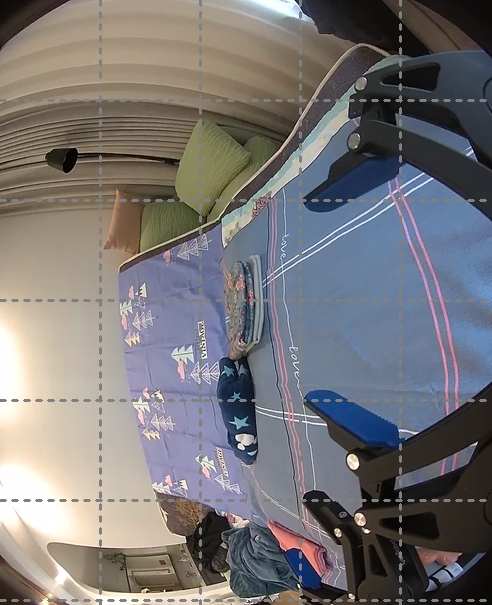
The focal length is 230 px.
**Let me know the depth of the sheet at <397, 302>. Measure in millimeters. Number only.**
238

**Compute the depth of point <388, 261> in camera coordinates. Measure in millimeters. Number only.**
250

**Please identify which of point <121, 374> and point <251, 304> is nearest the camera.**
point <251, 304>

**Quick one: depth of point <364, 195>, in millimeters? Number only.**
288

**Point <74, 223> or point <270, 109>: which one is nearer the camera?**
point <270, 109>

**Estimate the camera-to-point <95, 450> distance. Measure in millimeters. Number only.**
1102

